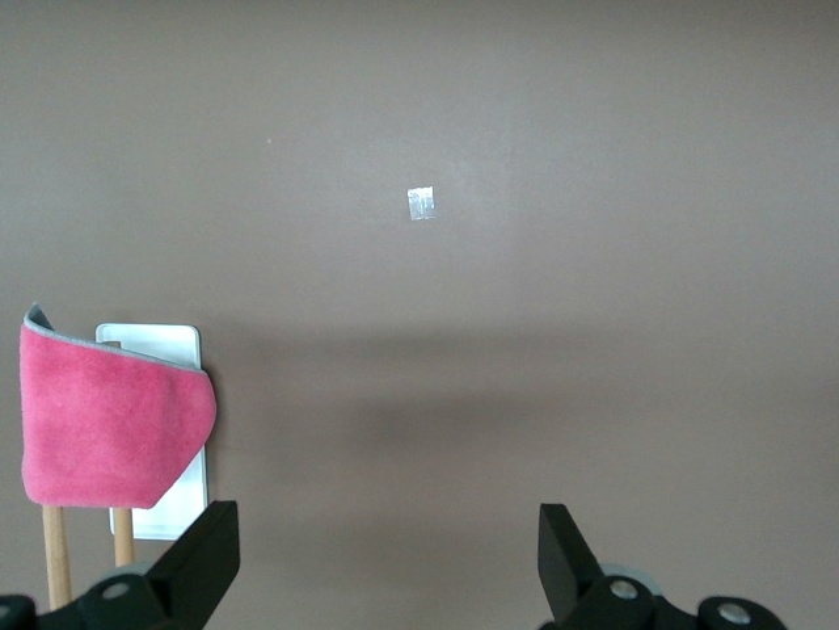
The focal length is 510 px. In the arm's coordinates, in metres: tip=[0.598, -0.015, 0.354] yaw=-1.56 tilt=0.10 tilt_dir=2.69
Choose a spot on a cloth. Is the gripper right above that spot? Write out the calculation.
Cloth: pixel (112, 427)
Where the gripper would land: (428, 319)
Gap right in the image ≈ -0.264 m
Gap up in the image ≈ -0.067 m
Image right, in the arm's axes = (cos(yaw), sin(yaw)) = (cos(-1.56), sin(-1.56)) = (0.011, -1.000)
Image up, in the arm's axes = (-sin(yaw), cos(yaw)) = (1.000, 0.011)
Move = gap right * image right + gap up * image up = -0.264 * (0.011, -1.000) + (-0.067) * (1.000, 0.011) = (-0.070, 0.263) m
Goal = tip + move = (0.598, -0.015) + (-0.070, 0.263) = (0.528, 0.248) m
Distance to move = sqrt((-0.070)^2 + 0.263^2) = 0.272 m
Lined up (within 0.02 m)? 0.272 >= 0.02, so no
